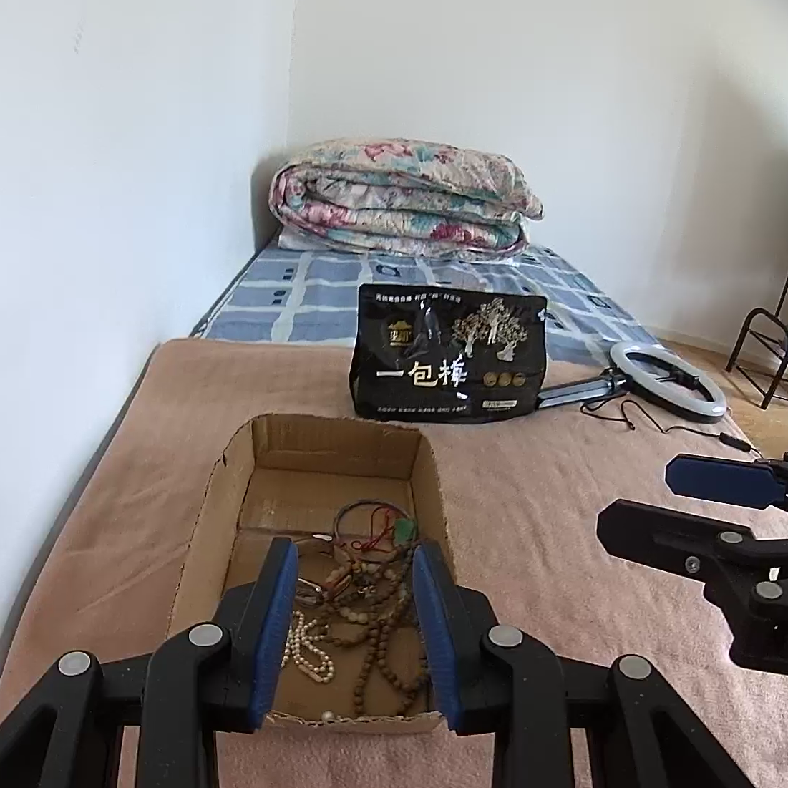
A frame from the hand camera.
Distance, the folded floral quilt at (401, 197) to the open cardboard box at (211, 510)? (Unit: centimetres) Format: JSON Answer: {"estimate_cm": 101.6}
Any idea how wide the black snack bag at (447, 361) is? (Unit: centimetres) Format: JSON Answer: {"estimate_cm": 15.7}
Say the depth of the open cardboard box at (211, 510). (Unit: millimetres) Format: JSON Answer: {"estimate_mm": 317}
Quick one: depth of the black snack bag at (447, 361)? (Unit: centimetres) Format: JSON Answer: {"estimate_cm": 48.9}
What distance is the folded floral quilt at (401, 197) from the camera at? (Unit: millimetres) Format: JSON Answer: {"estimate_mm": 1028}
